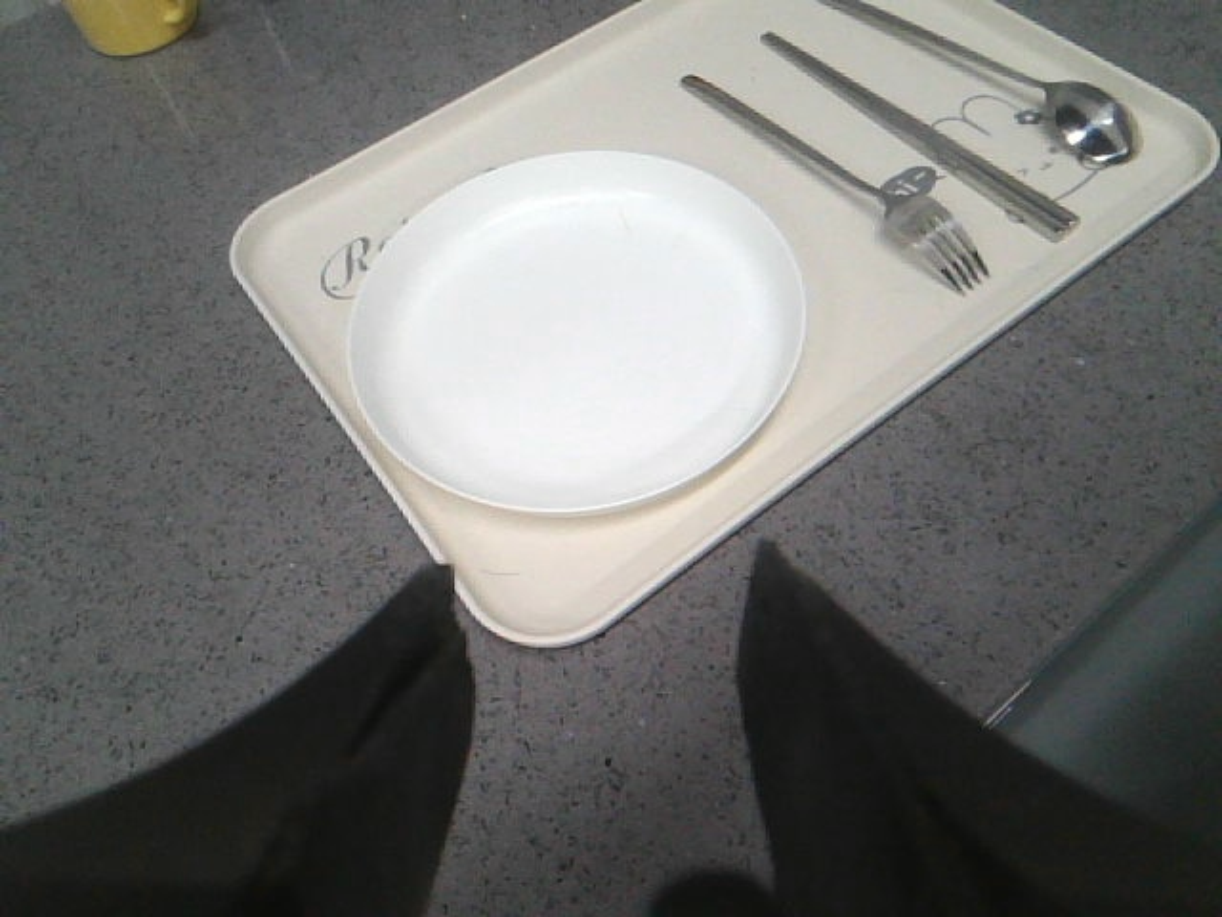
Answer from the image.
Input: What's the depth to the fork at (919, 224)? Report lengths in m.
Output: about 0.385 m
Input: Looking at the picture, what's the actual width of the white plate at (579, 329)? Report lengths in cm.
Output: about 18.2 cm
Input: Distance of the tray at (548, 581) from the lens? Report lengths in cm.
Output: about 33.1 cm
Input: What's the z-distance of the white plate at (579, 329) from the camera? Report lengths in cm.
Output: about 38.9 cm
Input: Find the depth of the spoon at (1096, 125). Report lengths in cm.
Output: about 41.8 cm
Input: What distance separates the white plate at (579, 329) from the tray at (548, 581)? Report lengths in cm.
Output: about 11.1 cm
